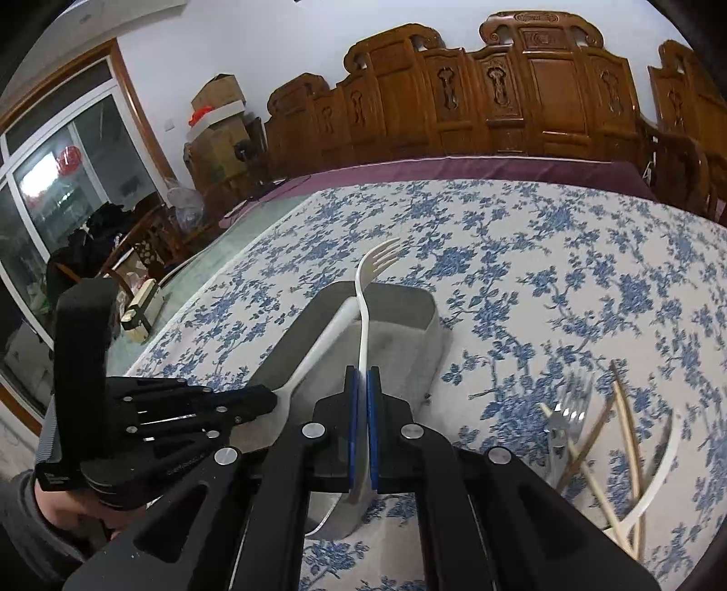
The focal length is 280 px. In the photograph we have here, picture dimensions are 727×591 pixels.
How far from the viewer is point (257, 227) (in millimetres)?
697

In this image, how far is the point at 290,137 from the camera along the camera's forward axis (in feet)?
4.98

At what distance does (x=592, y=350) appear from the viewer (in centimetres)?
17.9

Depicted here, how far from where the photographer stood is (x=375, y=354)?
10.26 inches

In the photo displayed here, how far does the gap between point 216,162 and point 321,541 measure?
2003 millimetres

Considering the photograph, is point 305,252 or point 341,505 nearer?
point 341,505

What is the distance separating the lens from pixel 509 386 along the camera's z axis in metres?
0.19

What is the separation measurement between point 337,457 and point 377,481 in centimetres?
1.4

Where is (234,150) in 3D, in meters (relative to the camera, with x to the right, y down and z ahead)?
(-0.828, -1.017, 1.477)

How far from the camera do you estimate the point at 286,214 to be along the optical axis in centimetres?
68.2

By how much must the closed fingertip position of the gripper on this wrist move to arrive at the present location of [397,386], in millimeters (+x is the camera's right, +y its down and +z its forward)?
(28, 30, 99)

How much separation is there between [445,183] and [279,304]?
40.0cm

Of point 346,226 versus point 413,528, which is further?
point 346,226

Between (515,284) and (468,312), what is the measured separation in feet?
0.21

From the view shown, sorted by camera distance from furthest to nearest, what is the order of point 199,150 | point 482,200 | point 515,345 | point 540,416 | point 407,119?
point 199,150 > point 407,119 > point 482,200 > point 515,345 > point 540,416

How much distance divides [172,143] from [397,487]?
2462 mm

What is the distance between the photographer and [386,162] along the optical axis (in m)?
1.19

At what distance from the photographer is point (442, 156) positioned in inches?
42.04

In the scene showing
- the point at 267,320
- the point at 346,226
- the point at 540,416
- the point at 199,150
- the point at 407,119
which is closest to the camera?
the point at 540,416

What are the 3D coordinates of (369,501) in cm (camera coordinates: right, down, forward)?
(0.5, 13.3, 15.9)

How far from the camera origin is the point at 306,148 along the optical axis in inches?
58.80

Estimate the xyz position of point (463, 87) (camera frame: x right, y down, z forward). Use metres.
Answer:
(0.414, -0.901, 0.828)

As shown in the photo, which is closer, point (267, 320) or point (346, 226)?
point (267, 320)

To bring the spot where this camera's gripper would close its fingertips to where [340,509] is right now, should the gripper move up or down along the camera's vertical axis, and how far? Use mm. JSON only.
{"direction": "down", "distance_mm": 77}

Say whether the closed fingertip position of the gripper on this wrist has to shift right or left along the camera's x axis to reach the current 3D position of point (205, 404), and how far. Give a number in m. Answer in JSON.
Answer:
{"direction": "left", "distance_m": 0.106}

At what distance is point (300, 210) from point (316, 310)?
47.9 cm

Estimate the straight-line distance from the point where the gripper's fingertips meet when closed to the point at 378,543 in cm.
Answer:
12.3
